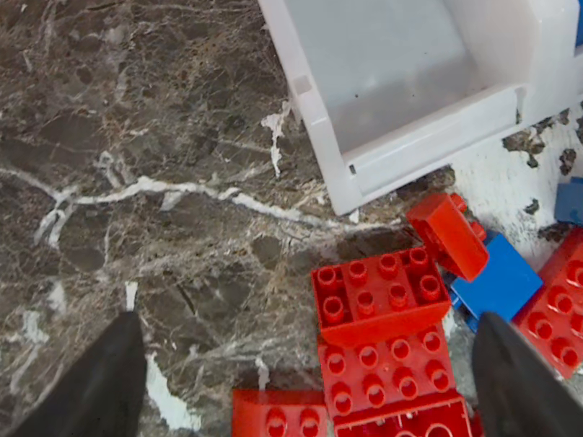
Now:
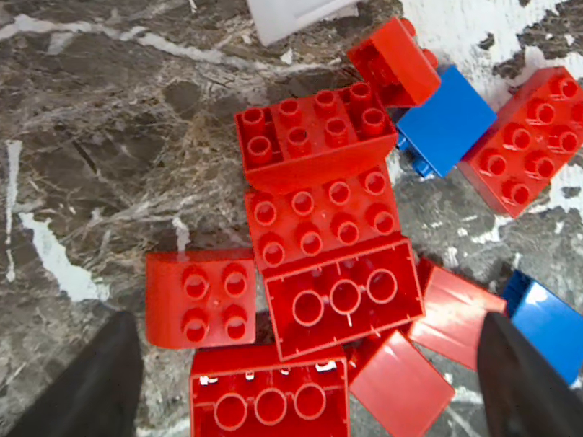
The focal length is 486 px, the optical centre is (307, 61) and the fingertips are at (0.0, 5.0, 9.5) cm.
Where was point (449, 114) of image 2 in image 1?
[497, 284]
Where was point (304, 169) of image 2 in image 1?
[370, 327]
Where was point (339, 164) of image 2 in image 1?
[400, 324]
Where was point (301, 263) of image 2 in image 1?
[367, 413]
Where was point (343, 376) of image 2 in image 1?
out of view
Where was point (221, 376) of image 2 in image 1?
out of view
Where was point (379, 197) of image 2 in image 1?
[435, 355]
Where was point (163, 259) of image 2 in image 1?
[248, 399]
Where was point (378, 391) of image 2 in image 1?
out of view
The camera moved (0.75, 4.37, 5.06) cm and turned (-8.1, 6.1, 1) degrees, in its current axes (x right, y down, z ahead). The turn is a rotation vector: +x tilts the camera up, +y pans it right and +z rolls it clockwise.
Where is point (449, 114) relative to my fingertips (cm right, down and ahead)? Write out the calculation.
Match in image 1: (497, 284)
Lens distortion: small, but non-square pixels can throw off triangulation
Depth ~ 22.0 cm
Right of the camera ~ 6.5 cm
Down from the camera ~ 2.2 cm
From the fingertips = (right, down, depth) - fingertips = (6.5, 2.2, 22.0) - (0.0, 5.0, 9.5) = (6.5, -2.8, 12.5) cm
Would closing now pinch that exact spot? no
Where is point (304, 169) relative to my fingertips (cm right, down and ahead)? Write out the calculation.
Match in image 1: (370, 327)
Lens distortion: small, but non-square pixels can throw off triangulation
Depth ~ 19.4 cm
Right of the camera ~ -0.1 cm
Down from the camera ~ 4.0 cm
From the fingertips = (right, down, depth) - fingertips = (-0.1, 4.0, 19.4) - (0.0, 5.0, 9.5) = (-0.1, -1.0, 9.9) cm
Would closing now pinch that exact spot? no
